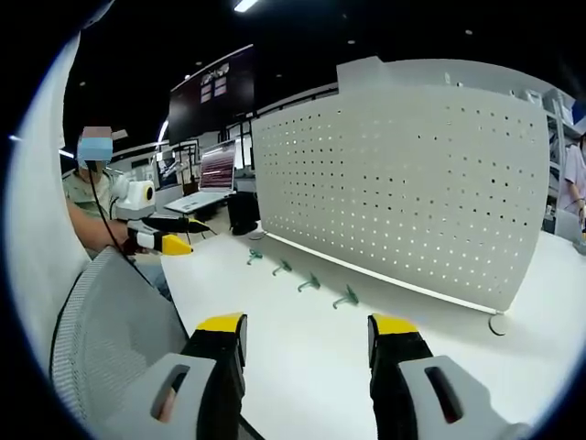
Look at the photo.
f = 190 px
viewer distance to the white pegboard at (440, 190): 248 mm
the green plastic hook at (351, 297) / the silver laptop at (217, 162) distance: 850 mm
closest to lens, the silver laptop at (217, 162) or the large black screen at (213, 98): the large black screen
